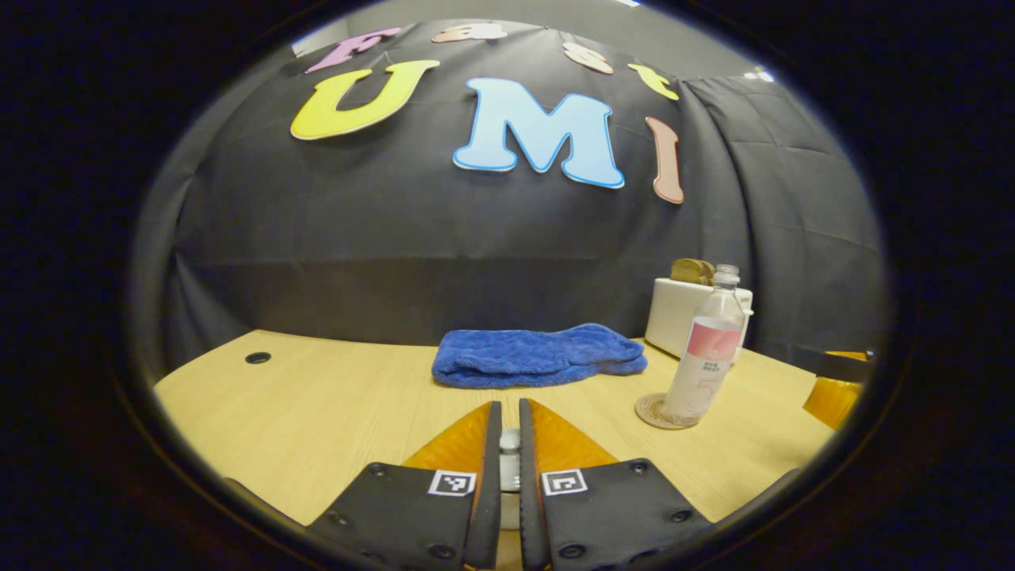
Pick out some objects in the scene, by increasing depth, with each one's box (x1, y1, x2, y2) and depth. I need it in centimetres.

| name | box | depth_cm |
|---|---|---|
| clear plastic bottle | [661, 264, 745, 427] | 19.1 |
| round coaster | [635, 393, 690, 430] | 27.0 |
| blue towel | [432, 324, 647, 389] | 36.4 |
| blue letter M | [453, 78, 624, 188] | 43.2 |
| bread slice | [670, 259, 715, 286] | 43.4 |
| white toaster | [645, 278, 753, 362] | 46.0 |

